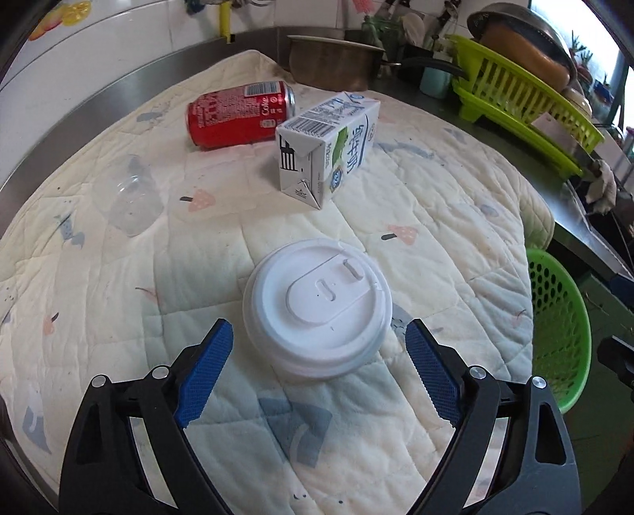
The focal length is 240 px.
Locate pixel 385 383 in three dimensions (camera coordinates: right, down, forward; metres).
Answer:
(0.039, 0.076, 0.128)

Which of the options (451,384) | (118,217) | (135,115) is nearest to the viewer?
(451,384)

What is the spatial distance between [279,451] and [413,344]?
94mm

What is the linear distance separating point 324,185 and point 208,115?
144 mm

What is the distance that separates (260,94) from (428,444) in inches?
12.45

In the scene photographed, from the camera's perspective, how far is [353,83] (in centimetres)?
35.0

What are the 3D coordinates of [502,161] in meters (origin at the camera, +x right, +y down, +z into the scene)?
(0.283, -0.146, 0.279)

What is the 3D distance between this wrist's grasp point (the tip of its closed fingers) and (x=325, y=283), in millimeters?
23

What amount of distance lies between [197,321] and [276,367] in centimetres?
5.9

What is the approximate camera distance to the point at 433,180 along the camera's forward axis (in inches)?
9.07

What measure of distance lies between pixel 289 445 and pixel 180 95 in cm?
43.8

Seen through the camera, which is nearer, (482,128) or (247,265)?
(247,265)

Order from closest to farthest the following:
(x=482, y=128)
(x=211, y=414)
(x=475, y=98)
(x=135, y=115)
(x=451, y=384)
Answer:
(x=451, y=384) < (x=211, y=414) < (x=135, y=115) < (x=475, y=98) < (x=482, y=128)

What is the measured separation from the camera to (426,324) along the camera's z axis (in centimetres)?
14.8

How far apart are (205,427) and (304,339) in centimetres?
8.3

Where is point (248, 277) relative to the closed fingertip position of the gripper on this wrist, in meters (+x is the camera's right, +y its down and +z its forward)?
(-0.047, -0.020, 0.029)

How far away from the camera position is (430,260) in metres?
0.176

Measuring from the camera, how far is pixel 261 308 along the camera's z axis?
0.430 ft

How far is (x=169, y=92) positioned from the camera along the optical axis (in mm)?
251

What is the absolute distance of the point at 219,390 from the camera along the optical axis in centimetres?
11.9

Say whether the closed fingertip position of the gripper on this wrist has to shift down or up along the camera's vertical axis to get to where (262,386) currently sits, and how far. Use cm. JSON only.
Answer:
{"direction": "down", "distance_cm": 4.0}

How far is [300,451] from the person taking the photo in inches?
4.04

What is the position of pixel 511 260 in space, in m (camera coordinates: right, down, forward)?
(0.185, 0.004, 0.182)

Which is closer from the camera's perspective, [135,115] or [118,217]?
[118,217]

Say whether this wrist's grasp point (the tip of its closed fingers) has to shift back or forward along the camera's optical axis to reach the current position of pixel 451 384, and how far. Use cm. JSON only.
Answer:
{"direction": "back", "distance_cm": 6.5}

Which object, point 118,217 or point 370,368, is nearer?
point 370,368

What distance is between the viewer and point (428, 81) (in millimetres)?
418
